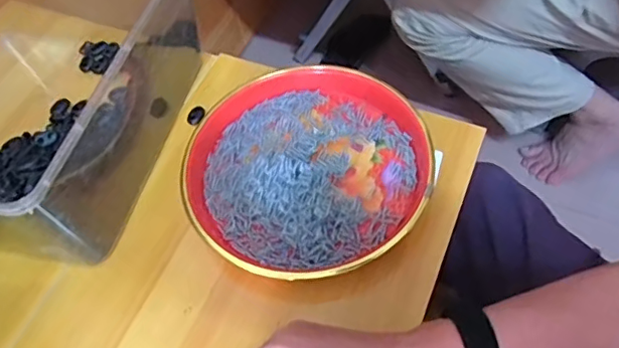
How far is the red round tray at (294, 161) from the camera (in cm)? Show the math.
Opposite edges: (181, 174), (437, 174)
Real span ≈ 23.4 cm
Apparent span = 437 − 181 = 256 px
Focal length ≈ 560 px
Depth = focal length × real span ÷ apparent span = 560 × 23.4 ÷ 256 = 51.2 cm
